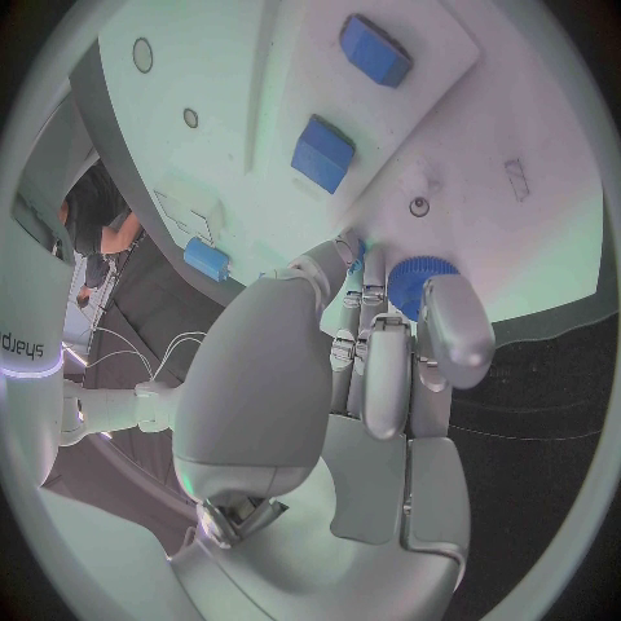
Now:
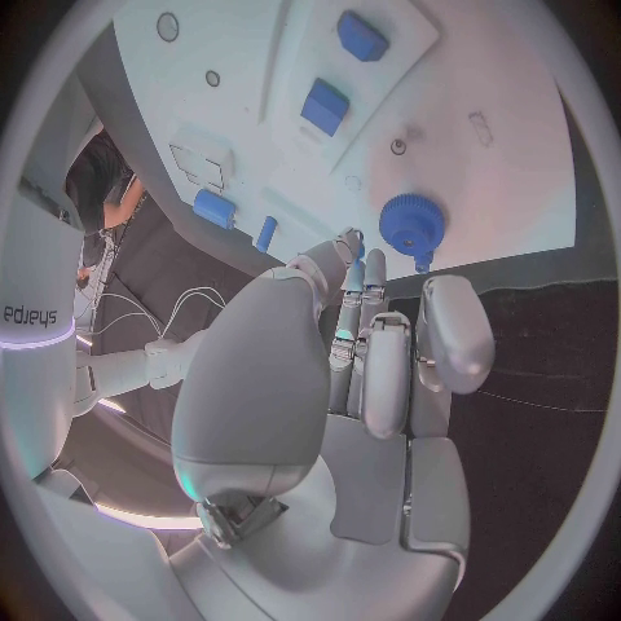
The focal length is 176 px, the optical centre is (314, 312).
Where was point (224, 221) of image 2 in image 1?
[216, 273]
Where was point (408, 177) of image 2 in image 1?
[424, 239]
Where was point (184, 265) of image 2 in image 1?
[183, 302]
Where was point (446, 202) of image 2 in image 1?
[467, 265]
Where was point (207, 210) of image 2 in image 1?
[198, 260]
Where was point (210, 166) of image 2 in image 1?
[196, 218]
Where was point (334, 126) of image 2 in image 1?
[335, 179]
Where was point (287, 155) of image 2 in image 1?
[280, 211]
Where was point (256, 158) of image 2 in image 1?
[246, 212]
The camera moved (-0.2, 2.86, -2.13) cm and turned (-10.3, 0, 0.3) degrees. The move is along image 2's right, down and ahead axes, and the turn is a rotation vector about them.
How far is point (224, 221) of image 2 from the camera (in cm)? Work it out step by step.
Match in image 1: (216, 273)
Lens distortion: too large to triangulate
Estimated depth ~ 22.7 cm
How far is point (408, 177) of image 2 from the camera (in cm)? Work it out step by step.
Match in image 1: (424, 239)
Lens distortion: too large to triangulate
Estimated depth ~ 10.8 cm
